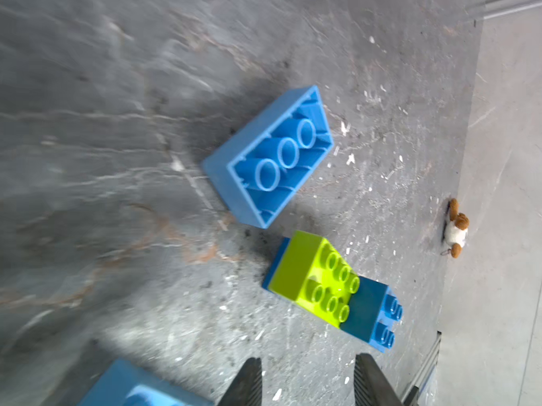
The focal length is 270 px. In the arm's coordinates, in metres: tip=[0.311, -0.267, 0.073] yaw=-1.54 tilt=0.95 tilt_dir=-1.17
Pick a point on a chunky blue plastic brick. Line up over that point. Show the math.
Chunky blue plastic brick: pixel (263, 164)
Where the gripper would land: (213, 320)
Gap right in the picture ~ 0.011 m
Gap up in the picture ~ 0.069 m
Picture right, in the arm's axes = (cos(yaw), sin(yaw)) = (cos(-1.54), sin(-1.54)) = (0.031, -1.000)
Picture up, in the arm's axes = (-sin(yaw), cos(yaw)) = (1.000, 0.031)
Move = gap right * picture right + gap up * picture up = 0.011 * (0.031, -1.000) + 0.069 * (1.000, 0.031) = (0.069, -0.009) m
New position = tip + move = (0.311, -0.267) + (0.069, -0.009) = (0.380, -0.276) m
Length of the move = sqrt(0.069**2 + (-0.009)**2) = 0.070 m
Lined up already (within 0.02 m)? 0.070 >= 0.02, so no
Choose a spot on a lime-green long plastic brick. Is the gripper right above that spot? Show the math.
Lime-green long plastic brick: pixel (313, 278)
Where the gripper would land: (213, 320)
Gap right in the picture ~ 0.029 m
Gap up in the picture ~ 0.020 m
Picture right, in the arm's axes = (cos(yaw), sin(yaw)) = (cos(-1.54), sin(-1.54)) = (0.031, -1.000)
Picture up, in the arm's axes = (-sin(yaw), cos(yaw)) = (1.000, 0.031)
Move = gap right * picture right + gap up * picture up = 0.029 * (0.031, -1.000) + 0.020 * (1.000, 0.031) = (0.021, -0.028) m
New position = tip + move = (0.311, -0.267) + (0.021, -0.028) = (0.332, -0.295) m
Length of the move = sqrt(0.021**2 + (-0.028)**2) = 0.035 m
Lined up (within 0.02 m)? 0.035 >= 0.02, so no
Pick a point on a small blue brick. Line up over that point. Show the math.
Small blue brick: pixel (374, 305)
Where the gripper would land: (213, 320)
Gap right in the picture ~ 0.066 m
Gap up in the picture ~ -0.003 m
Picture right, in the arm's axes = (cos(yaw), sin(yaw)) = (cos(-1.54), sin(-1.54)) = (0.031, -1.000)
Picture up, in the arm's axes = (-sin(yaw), cos(yaw)) = (1.000, 0.031)
Move = gap right * picture right + gap up * picture up = 0.066 * (0.031, -1.000) + (-0.003) * (1.000, 0.031) = (-0.001, -0.066) m
New position = tip + move = (0.311, -0.267) + (-0.001, -0.066) = (0.310, -0.333) m
Length of the move = sqrt((-0.001)**2 + (-0.066)**2) = 0.066 m
Lined up already (within 0.02 m)? 0.066 >= 0.02, so no
